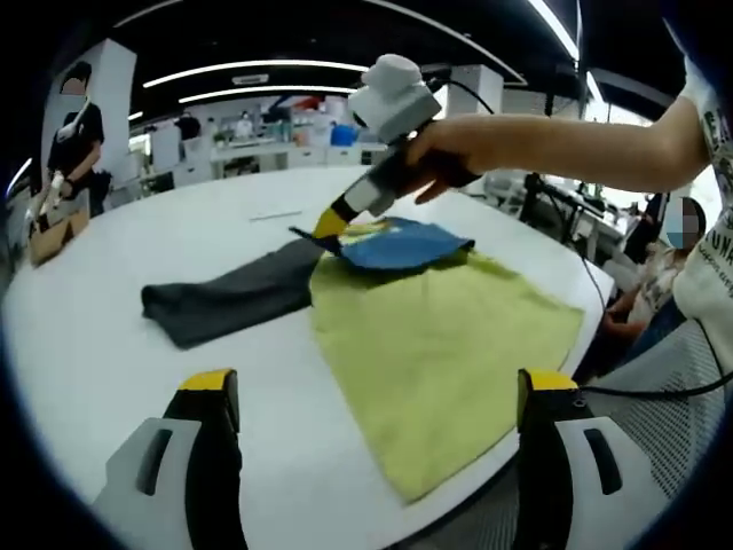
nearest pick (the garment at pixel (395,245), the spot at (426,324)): The spot at (426,324).
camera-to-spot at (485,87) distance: 285.2 centimetres.
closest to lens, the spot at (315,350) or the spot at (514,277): The spot at (315,350).
